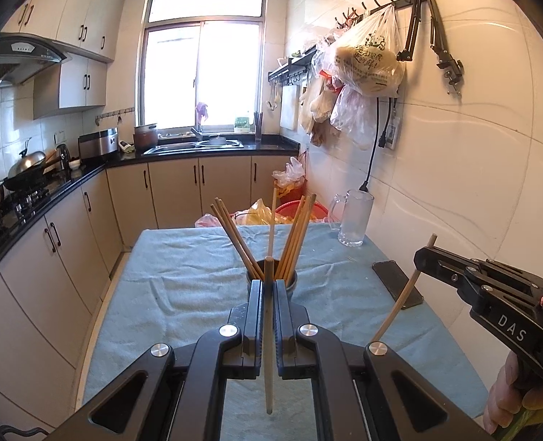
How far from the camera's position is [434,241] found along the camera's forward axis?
13.8 cm

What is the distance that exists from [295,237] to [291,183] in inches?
41.62

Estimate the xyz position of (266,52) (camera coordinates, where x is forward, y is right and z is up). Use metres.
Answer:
(1.596, -0.040, 1.523)

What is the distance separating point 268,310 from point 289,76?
1.764 meters

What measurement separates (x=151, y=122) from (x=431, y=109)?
214.0cm

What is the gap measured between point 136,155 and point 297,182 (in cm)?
121.3

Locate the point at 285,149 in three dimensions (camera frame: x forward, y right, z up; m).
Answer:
(1.525, 0.103, 0.504)

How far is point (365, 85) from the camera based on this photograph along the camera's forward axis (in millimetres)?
560

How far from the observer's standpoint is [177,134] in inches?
72.15

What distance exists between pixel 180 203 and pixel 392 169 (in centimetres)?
137.9

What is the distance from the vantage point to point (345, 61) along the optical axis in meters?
0.527

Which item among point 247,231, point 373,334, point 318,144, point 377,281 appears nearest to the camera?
point 373,334

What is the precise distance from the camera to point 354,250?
23.67 inches

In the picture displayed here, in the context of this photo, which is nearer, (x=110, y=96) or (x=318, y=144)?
(x=318, y=144)

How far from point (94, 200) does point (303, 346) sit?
5.161 ft

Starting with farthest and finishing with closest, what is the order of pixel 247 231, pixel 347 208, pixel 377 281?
pixel 247 231, pixel 347 208, pixel 377 281

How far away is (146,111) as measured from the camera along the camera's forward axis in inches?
66.05

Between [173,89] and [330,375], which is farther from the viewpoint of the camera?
[173,89]

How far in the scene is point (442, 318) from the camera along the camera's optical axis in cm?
45.4

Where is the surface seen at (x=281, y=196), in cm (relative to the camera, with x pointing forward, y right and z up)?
(142.1, 6.5, 15.5)

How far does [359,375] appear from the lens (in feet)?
0.198

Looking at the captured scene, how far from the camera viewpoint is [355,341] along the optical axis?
33.7cm
